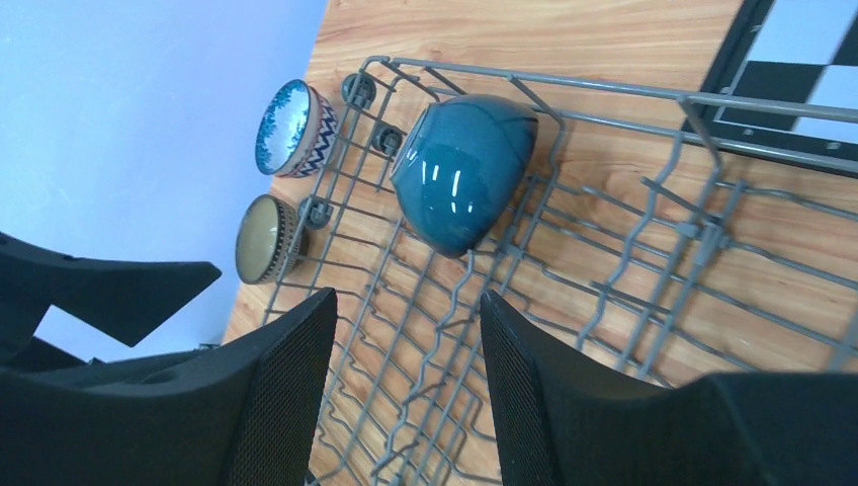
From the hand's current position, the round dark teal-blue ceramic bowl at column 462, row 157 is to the right.
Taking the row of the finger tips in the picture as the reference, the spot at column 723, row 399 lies below it.
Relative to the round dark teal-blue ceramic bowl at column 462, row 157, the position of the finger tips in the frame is lower.
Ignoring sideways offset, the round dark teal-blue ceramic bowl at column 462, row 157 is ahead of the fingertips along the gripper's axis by 133 millimeters.
